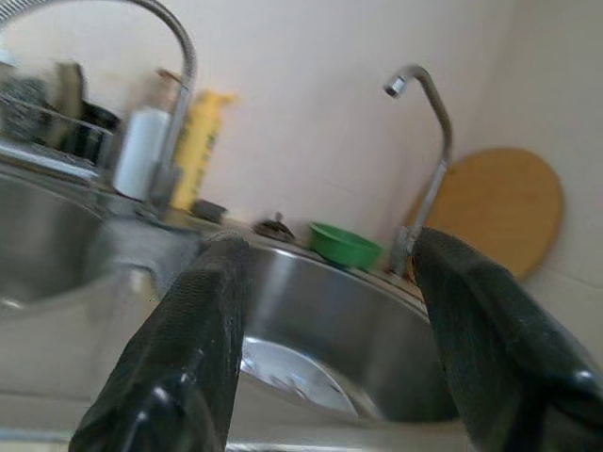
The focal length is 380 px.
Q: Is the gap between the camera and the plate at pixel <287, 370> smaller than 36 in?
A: Yep
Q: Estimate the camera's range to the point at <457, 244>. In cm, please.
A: 8.9 cm or so.
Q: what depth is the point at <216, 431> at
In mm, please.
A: I'd say 65 mm.
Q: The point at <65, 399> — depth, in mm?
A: I'd estimate 165 mm.
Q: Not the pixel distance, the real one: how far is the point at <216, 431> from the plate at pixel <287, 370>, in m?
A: approx 0.469 m
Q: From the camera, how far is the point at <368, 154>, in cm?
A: Looks like 75.4 cm.
